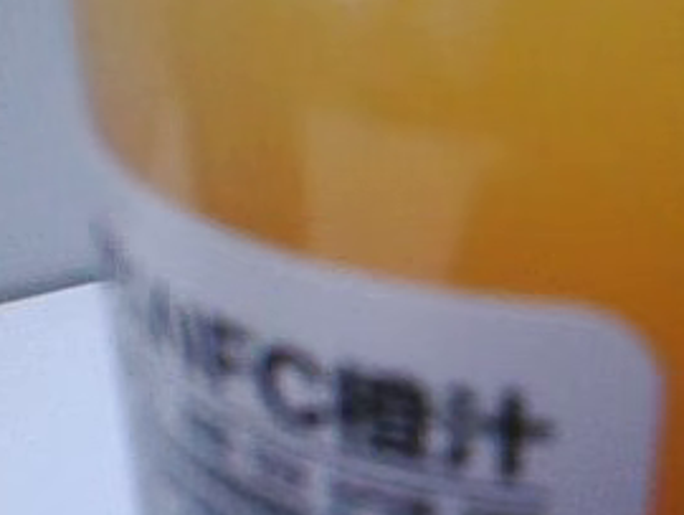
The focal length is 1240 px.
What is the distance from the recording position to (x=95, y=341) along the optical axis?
9.57 inches

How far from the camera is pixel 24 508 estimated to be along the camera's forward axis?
0.660 ft

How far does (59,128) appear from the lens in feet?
0.816

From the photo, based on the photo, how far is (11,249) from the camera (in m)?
0.256

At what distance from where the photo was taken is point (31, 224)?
0.256m

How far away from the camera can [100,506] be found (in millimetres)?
202

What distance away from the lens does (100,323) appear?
9.77 inches

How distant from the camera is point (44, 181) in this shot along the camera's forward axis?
0.828 feet

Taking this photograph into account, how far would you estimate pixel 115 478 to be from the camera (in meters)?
0.209
